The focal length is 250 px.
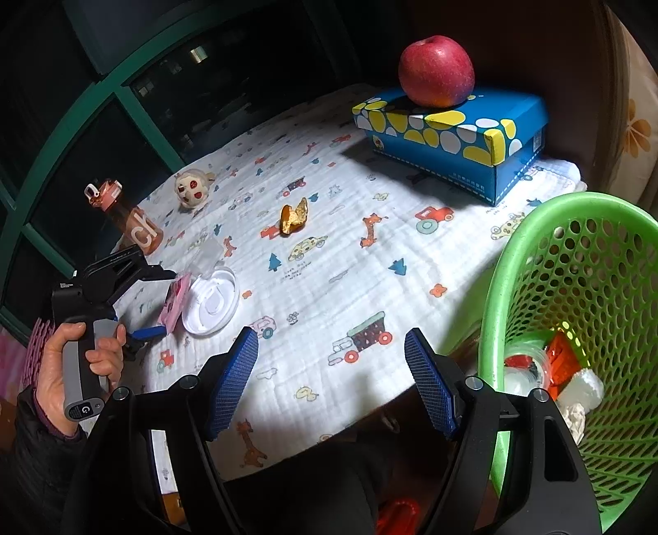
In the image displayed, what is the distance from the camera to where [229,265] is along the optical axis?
0.339m

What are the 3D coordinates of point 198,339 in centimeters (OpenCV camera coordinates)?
(-16.6, 9.2, 27.8)

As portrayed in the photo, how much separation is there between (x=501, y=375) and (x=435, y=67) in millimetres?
256

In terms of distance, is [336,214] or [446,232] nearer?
[446,232]

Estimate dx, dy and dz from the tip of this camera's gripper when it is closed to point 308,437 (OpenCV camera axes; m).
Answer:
(-0.019, 0.095, 0.033)

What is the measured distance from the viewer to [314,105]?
63.8cm

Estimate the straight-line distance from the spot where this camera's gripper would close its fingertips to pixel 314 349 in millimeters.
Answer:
91

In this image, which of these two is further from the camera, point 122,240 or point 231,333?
point 122,240

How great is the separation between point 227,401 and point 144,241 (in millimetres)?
578

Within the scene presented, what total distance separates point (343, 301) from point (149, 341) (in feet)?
1.066

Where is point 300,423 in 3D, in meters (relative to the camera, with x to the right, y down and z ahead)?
(-0.025, 0.125, 0.172)

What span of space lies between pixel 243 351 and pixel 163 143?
75.2 cm

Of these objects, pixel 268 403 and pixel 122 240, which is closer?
pixel 268 403

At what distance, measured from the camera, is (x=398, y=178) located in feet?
1.016

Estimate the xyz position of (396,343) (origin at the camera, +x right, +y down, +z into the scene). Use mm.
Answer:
(50, 60, 186)

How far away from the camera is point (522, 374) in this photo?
213 millimetres

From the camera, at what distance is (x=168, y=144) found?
56.8cm

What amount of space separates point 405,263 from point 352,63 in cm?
76.4

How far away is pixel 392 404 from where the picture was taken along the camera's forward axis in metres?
0.163

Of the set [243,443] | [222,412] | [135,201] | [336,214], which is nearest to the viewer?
[222,412]

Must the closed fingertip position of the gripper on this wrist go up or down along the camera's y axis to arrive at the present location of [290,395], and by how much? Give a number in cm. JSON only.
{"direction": "down", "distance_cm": 7.2}

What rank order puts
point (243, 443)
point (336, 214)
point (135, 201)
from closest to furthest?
point (243, 443) → point (336, 214) → point (135, 201)

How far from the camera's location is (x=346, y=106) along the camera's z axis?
1.865 ft

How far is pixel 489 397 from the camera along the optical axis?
6.2 centimetres

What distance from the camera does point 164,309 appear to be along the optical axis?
30.4 centimetres

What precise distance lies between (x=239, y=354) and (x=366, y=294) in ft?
0.484

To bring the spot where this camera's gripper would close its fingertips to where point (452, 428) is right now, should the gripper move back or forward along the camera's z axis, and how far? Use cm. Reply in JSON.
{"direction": "back", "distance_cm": 7.1}
